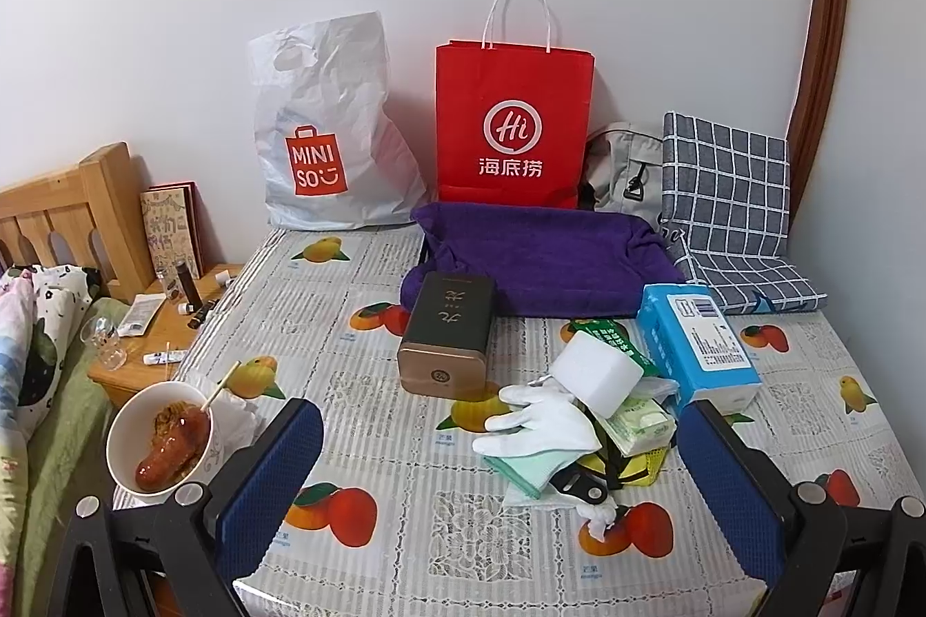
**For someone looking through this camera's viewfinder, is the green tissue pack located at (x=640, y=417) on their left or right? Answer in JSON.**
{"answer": "right"}

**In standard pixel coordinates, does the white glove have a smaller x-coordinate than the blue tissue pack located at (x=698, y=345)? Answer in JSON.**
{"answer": "yes"}

